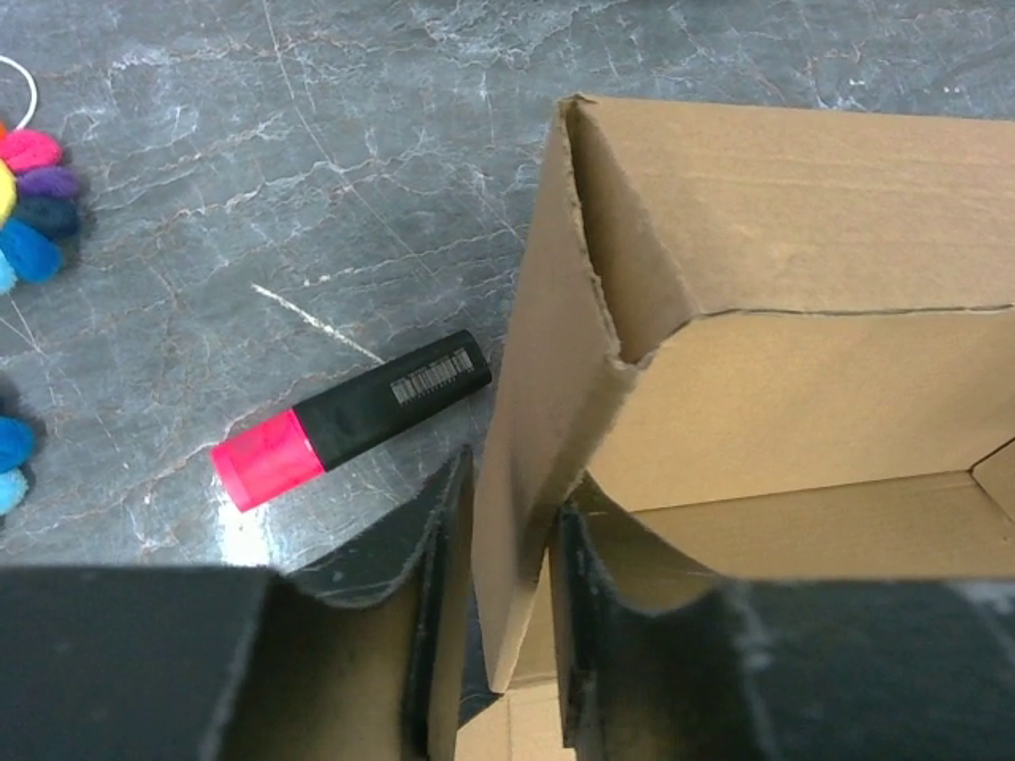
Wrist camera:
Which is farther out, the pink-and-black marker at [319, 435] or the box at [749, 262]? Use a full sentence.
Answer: Between the pink-and-black marker at [319, 435] and the box at [749, 262], the object deeper in the scene is the pink-and-black marker.
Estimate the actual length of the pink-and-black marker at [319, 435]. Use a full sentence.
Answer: The maximum extent of the pink-and-black marker at [319, 435] is roughly 10.4 centimetres.
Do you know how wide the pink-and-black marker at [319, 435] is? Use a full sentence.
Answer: The pink-and-black marker at [319, 435] is roughly 2.5 centimetres across.
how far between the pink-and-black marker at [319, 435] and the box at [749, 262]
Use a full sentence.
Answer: The segment joining the pink-and-black marker at [319, 435] and the box at [749, 262] has a length of 17.4 centimetres.
